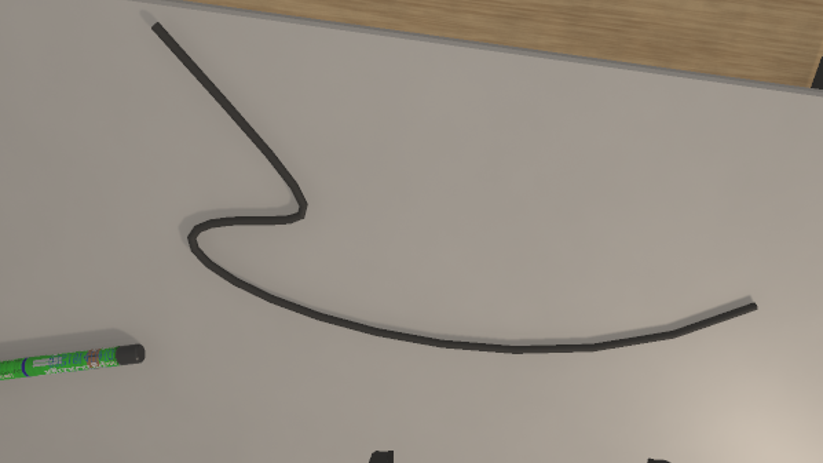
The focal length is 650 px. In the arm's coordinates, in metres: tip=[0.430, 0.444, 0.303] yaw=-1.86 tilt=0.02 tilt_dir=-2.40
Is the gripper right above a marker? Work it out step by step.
Marker: pixel (65, 363)
Where the gripper would land: (467, 208)
Error right in the picture ≈ -0.228 m
Error up in the picture ≈ -0.095 m
Picture right, in the arm's axes = (cos(yaw), sin(yaw)) = (cos(-1.86), sin(-1.86)) = (-0.285, -0.958)
Picture up, in the arm's axes = (-sin(yaw), cos(yaw)) = (0.958, -0.285)
Move = error right × picture right + error up × picture up = -0.228 × (-0.285, -0.958) + (-0.095) × (0.958, -0.285) = (-0.026, 0.245) m
Target = tip + move = (0.430, 0.444) + (-0.026, 0.245) = (0.404, 0.689) m
Length of the move = √((-0.026)² + 0.245²) = 0.246 m
Lined up (within 0.02 m)? 0.246 ≥ 0.02, so no
